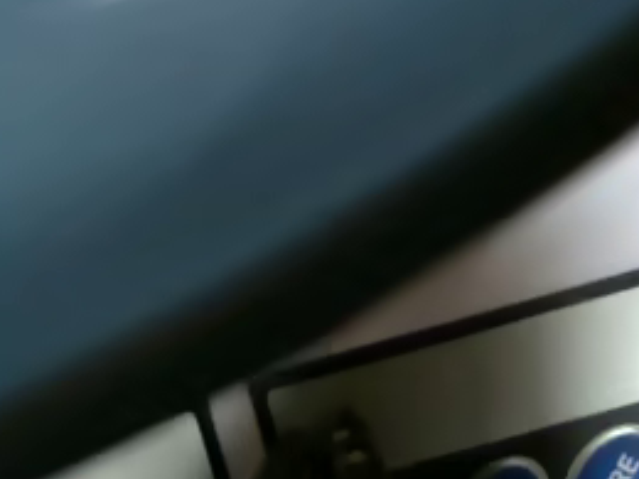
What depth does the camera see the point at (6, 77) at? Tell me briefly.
I'd estimate 0.108m.
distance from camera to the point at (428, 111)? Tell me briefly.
Approximately 0.100m.
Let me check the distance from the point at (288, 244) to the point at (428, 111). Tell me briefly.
It's about 0.024m.
